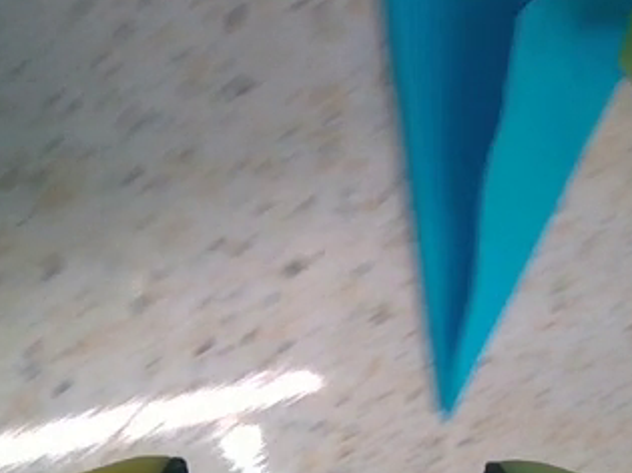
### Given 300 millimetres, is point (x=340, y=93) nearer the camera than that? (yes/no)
yes

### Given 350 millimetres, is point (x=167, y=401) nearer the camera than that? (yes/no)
yes

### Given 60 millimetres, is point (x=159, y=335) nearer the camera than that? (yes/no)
no

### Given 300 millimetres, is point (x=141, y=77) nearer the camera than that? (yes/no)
yes

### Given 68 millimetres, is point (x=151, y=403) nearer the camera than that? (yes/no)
no

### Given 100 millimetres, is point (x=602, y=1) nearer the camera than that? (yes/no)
no

